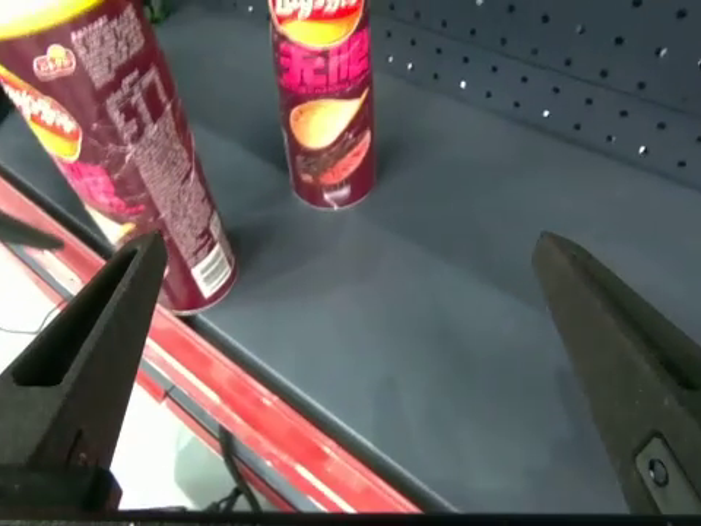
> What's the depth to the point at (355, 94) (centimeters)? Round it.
28
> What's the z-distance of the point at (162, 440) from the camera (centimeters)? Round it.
113
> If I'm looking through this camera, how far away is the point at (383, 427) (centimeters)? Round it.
26
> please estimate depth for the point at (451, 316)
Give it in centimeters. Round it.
30
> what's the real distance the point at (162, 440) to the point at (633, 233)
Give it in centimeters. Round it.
111
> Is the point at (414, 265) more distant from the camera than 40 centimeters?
No
